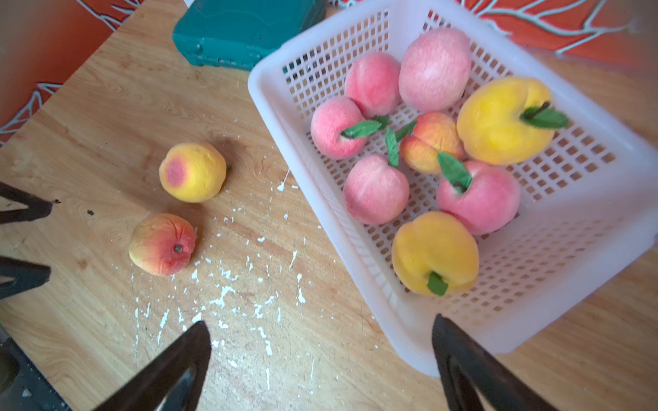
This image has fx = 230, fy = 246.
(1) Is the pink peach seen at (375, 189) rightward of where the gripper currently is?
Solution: Yes.
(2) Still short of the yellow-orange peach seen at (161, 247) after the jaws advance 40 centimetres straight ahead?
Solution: No.
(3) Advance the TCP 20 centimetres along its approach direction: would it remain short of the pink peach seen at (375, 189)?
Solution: No.
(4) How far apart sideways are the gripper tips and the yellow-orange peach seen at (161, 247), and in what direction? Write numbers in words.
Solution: Left by nineteen centimetres.
